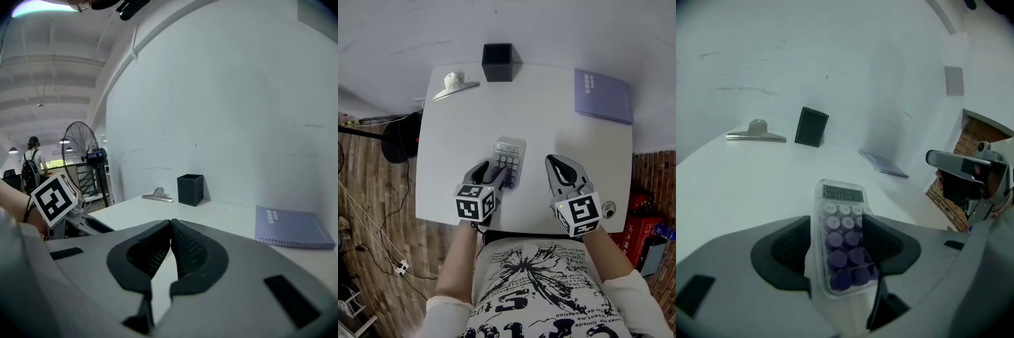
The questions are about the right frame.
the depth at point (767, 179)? Somewhere near 16.5 cm.
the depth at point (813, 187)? Somewhere near 20.5 cm.
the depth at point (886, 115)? Somewhere near 48.1 cm.
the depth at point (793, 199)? Somewhere near 16.1 cm.
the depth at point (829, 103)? Somewhere near 37.3 cm.
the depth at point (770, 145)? Somewhere near 25.6 cm.
